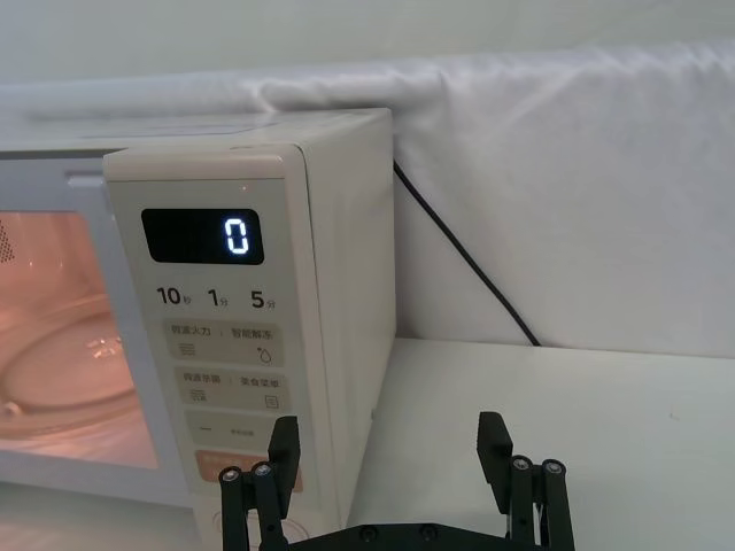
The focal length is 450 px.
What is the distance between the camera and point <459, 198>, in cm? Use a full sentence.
The picture puts point <459, 198> at a depth of 44.6cm.
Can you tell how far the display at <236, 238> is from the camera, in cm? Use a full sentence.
Relative to the camera, the display at <236, 238> sits at a depth of 18.3cm.
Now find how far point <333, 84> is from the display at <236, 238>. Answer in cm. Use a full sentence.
The straight-line distance between the display at <236, 238> and point <333, 84> is 29.2cm.
